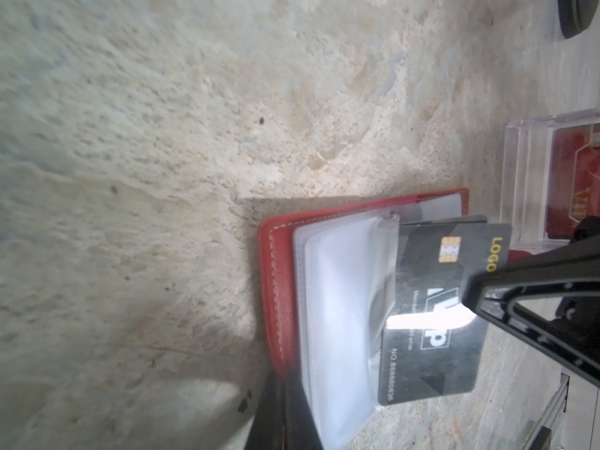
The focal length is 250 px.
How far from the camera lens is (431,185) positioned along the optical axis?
15.7cm

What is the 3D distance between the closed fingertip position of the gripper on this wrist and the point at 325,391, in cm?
2.5

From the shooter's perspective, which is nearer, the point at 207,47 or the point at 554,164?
the point at 207,47

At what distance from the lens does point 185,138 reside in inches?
2.68

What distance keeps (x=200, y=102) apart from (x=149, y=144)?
1.8cm

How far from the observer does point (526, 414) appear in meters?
0.365

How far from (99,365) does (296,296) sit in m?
0.060

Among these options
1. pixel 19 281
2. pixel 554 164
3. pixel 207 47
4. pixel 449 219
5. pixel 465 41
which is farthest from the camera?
pixel 554 164

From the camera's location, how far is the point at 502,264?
0.134 m

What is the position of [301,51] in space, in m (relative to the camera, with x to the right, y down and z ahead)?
(0.000, -0.057, 0.092)

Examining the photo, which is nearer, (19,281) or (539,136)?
(19,281)

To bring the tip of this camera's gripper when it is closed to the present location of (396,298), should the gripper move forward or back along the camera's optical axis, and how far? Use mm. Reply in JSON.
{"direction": "forward", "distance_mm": 31}

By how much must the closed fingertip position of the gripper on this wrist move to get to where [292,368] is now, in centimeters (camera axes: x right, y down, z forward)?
(0.5, -0.4, 0.1)

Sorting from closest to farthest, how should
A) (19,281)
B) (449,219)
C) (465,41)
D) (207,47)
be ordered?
(19,281) → (207,47) → (449,219) → (465,41)

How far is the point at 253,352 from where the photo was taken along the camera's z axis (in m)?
0.084

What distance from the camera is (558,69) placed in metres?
0.327

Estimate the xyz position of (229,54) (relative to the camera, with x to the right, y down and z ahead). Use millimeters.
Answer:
(-21, -47, 75)

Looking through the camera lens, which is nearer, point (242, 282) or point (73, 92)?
point (73, 92)

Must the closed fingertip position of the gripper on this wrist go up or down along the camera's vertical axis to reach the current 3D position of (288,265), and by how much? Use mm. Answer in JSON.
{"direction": "up", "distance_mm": 41}

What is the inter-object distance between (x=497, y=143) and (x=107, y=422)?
286 mm

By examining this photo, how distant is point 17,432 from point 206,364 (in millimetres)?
42

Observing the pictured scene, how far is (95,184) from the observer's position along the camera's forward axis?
0.056 meters

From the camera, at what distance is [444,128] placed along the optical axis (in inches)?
6.44

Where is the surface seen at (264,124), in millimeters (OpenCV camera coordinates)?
(-12, -31, 83)

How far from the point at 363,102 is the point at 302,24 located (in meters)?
0.038

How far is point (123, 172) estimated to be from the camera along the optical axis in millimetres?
59

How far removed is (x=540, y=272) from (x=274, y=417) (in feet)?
0.454
